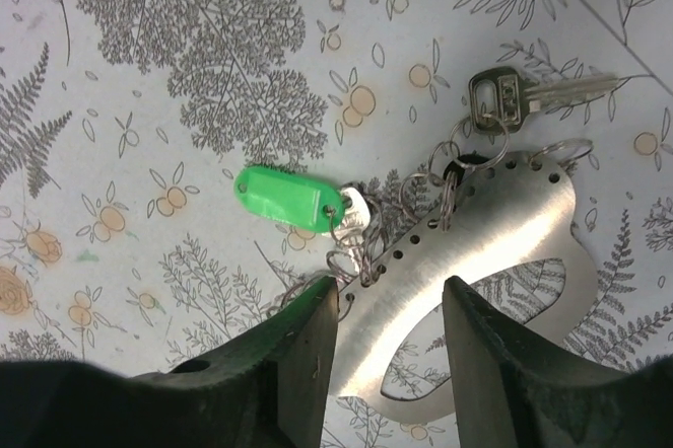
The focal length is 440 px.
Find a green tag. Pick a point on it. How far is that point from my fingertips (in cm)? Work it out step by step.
Where the fingertips would meet: at (389, 284), depth ≈ 14.9 cm
Green tag: at (290, 199), depth ≈ 18.3 cm
Ahead = object depth - fingertip depth = 18.3 - 14.9 = 3.4 cm
Right of the fingertips ≈ -4.1 cm
Down from the fingertips ≈ -3.1 cm
Straight-line distance = √(ahead² + right² + down²) = √(3.4² + (-4.1)² + (-3.1)²) = 6.2 cm
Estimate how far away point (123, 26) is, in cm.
17.7
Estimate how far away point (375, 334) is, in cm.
20.1
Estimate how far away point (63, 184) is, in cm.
20.3
